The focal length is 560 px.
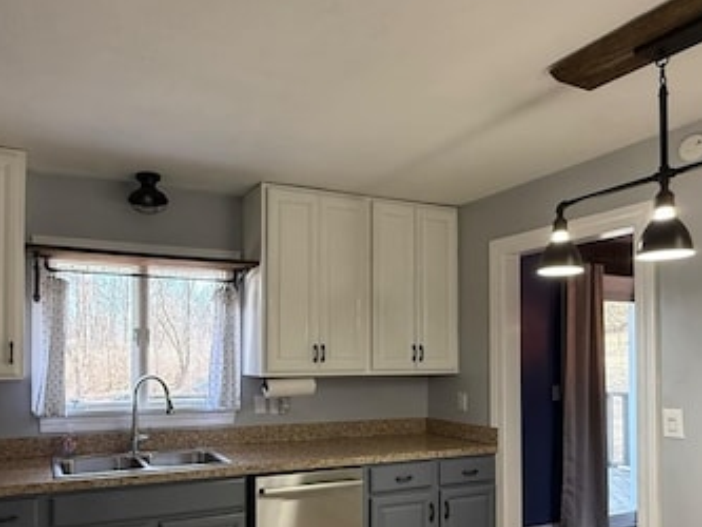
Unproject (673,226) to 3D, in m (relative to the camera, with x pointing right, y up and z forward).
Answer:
(0.94, 0.09, 1.89)

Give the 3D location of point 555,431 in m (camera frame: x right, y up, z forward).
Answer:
(1.60, -1.37, 4.64)

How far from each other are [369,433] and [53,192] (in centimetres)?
240

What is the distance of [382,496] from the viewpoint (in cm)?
293

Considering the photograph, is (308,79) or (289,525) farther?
(289,525)

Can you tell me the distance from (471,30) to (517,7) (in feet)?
0.46

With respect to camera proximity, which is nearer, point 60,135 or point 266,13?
point 266,13

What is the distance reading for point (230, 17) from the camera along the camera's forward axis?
5.65 feet

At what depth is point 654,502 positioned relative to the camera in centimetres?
257

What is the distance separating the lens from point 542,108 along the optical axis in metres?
2.48

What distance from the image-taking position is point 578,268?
7.18 ft

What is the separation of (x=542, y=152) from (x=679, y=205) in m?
0.62

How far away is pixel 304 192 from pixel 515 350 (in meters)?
1.54

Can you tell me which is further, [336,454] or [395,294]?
[395,294]

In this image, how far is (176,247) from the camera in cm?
313

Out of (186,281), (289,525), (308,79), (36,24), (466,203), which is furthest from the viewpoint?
(466,203)

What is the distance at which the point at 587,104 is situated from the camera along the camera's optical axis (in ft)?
8.10

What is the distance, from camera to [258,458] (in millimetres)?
2737

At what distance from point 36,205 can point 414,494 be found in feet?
8.45

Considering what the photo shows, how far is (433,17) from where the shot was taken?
5.95ft

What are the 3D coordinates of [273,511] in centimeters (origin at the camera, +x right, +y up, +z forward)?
(-38, -121, 255)

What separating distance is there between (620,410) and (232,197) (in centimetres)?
395

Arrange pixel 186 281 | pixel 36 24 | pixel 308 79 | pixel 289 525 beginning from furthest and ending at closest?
pixel 186 281
pixel 289 525
pixel 308 79
pixel 36 24
